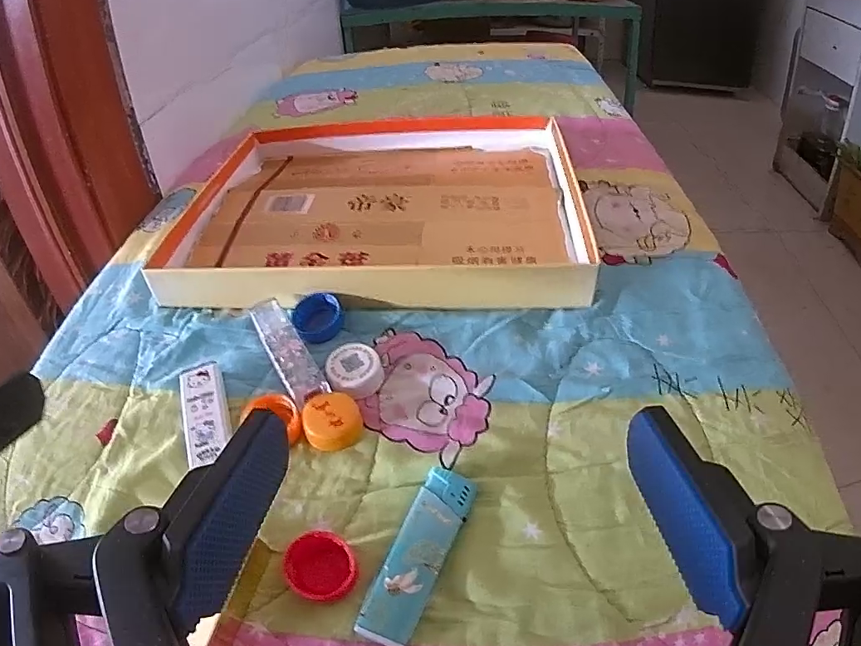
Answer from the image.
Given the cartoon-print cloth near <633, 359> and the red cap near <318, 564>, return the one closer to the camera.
The red cap.

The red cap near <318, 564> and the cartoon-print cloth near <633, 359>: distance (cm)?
About 19.3 cm.

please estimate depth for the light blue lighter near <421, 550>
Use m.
About 0.184 m.

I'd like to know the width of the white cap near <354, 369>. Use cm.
About 3.3 cm.

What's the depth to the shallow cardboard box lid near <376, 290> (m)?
About 0.300 m.

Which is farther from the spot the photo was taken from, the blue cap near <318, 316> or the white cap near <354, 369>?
The blue cap.

